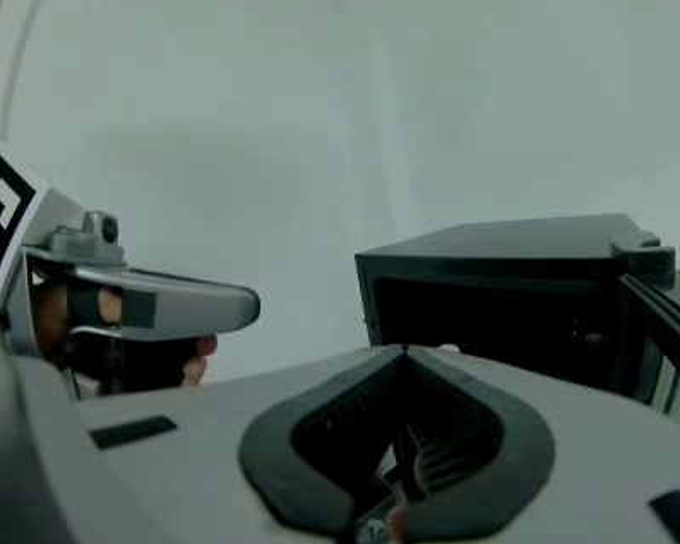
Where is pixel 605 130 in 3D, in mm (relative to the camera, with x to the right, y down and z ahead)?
(471, -244, 264)

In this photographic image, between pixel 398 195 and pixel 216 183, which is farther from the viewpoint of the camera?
pixel 398 195

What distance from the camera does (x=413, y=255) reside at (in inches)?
12.61

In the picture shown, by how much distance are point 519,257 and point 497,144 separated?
39.7cm

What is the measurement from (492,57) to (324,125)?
0.515 m

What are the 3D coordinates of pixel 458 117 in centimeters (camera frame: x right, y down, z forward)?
(27.2, -37.2, 50.4)

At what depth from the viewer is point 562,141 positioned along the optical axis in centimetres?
33.7

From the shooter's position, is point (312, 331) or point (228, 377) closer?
point (228, 377)

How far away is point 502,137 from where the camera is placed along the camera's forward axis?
1.433 feet

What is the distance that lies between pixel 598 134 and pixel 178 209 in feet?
2.902

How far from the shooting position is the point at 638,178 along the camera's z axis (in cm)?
24.4

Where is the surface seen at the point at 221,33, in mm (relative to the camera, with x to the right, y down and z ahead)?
(-364, -608, 520)

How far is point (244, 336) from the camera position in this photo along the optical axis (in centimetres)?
66.7

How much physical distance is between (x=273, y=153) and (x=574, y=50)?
750 mm

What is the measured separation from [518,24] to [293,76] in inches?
24.55

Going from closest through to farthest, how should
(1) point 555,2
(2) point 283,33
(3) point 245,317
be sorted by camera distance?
(3) point 245,317 < (1) point 555,2 < (2) point 283,33

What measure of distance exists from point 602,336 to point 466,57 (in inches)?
25.10

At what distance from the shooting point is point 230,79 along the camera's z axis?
1.851 ft

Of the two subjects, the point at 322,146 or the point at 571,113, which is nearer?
the point at 571,113

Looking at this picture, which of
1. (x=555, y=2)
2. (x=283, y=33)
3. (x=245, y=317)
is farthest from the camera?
(x=283, y=33)

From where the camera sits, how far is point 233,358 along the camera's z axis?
654mm

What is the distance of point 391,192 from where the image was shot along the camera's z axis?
0.690 metres

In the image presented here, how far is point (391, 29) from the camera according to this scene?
564 mm
